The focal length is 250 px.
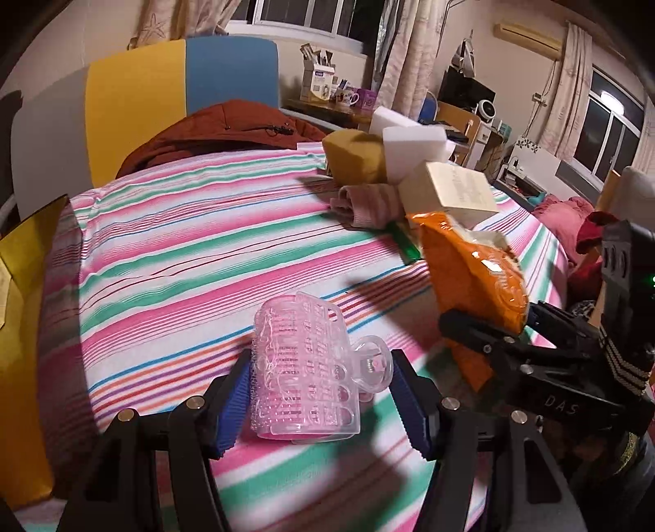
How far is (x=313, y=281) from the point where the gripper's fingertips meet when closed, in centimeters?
6.7

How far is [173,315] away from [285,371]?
0.323 ft

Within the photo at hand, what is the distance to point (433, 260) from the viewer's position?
14.7 centimetres

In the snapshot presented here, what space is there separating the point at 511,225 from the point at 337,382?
47.7cm

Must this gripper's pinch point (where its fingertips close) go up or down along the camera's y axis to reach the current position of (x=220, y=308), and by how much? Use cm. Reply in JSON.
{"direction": "up", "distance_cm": 2.0}

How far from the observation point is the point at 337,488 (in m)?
0.090

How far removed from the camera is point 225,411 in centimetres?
7.1

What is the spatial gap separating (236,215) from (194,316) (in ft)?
0.416

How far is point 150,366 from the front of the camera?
0.377 feet

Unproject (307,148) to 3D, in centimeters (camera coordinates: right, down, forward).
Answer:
(-2.7, -25.8, 42.3)

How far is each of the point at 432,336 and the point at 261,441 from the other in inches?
5.13

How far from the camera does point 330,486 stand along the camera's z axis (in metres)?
0.091

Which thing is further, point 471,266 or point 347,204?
point 347,204

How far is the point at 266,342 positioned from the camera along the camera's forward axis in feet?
0.323

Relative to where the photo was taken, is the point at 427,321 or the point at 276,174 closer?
the point at 427,321

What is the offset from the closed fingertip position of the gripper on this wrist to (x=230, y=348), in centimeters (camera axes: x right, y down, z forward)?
(-5.2, 0.1, 0.5)

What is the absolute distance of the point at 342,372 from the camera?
9.4cm

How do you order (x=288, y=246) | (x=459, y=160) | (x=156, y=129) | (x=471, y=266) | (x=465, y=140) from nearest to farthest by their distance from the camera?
(x=471, y=266) → (x=288, y=246) → (x=156, y=129) → (x=465, y=140) → (x=459, y=160)

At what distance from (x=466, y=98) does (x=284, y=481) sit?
2.741 m

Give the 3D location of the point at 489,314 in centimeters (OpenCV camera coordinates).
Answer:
(9.9, 1.7, 12.4)

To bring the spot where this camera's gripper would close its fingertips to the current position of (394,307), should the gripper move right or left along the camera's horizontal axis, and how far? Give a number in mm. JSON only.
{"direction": "right", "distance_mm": 53}

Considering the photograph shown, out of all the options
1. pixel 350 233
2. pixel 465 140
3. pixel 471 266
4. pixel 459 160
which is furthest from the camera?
pixel 459 160

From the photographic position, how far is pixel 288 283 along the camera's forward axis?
0.180 meters

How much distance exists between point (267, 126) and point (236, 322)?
0.395 meters

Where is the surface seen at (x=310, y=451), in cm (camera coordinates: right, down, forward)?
(-0.6, 8.0, 10.2)

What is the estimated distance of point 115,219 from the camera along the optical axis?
0.661 feet
